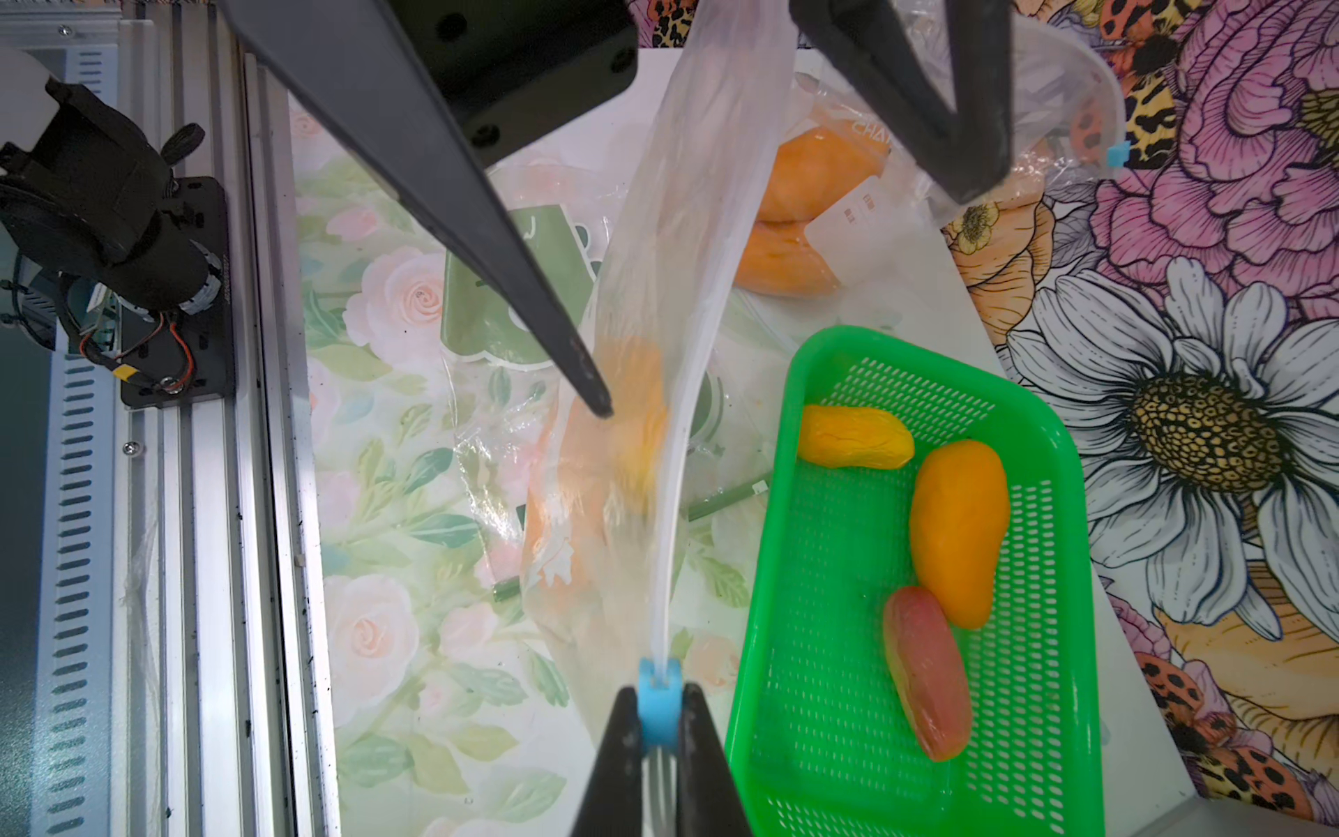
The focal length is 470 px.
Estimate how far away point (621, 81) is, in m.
0.126
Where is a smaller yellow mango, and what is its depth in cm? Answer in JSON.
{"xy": [848, 437], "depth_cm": 41.5}
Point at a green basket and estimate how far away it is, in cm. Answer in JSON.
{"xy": [834, 771], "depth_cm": 37.5}
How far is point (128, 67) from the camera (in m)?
0.441
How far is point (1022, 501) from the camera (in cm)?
40.8
